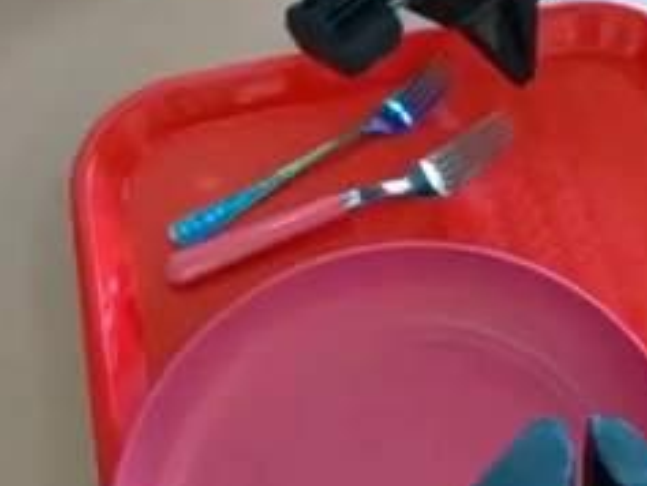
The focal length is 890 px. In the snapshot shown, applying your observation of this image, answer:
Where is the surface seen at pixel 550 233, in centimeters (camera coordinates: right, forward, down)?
(12.2, 46.9, -0.6)

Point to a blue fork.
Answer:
(296,162)

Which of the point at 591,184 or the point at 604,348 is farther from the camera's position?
the point at 591,184

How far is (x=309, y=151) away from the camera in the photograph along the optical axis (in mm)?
518

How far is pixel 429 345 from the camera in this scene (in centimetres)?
43.5

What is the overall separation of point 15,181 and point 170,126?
0.291 feet

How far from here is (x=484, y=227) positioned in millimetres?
475

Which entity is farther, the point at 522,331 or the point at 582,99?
the point at 582,99

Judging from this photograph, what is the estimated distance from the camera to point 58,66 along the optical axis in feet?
1.90

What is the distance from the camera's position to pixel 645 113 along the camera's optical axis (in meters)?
0.50

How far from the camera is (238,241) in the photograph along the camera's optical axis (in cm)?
48.2

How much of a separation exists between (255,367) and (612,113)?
25.2 centimetres

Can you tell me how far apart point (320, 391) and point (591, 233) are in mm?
167

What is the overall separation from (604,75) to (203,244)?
253 millimetres

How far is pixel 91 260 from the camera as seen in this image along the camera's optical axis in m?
0.47

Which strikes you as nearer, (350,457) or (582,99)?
(350,457)

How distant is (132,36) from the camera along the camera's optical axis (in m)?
0.58

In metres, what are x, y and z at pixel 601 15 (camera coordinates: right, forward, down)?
(0.167, 0.522, -0.137)
